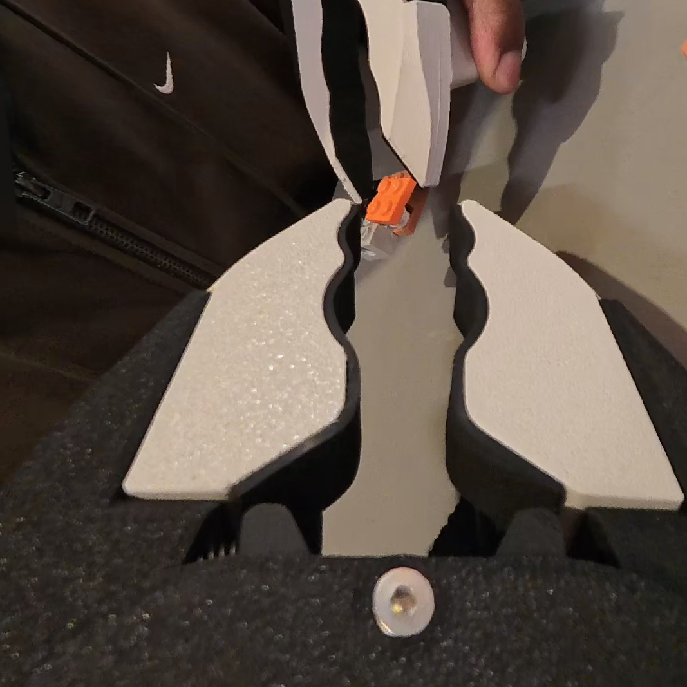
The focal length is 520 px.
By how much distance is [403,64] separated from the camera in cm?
14.1

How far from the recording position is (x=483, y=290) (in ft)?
0.31

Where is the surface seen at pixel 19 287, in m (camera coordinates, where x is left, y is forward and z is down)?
(0.144, 0.253, -0.030)

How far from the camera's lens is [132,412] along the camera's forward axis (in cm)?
7.9

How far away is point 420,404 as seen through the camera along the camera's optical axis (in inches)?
8.02

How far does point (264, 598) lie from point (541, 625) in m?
0.03

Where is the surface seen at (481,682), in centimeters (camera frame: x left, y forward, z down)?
(-1.3, 5.1, 2.8)

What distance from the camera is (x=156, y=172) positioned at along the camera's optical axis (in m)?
0.29

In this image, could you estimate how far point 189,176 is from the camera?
0.29 metres

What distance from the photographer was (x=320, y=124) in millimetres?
192

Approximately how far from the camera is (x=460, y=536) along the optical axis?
16.9cm

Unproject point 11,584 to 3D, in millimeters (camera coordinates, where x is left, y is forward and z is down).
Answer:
(34, 65, 23)

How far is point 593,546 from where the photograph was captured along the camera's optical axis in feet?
0.21
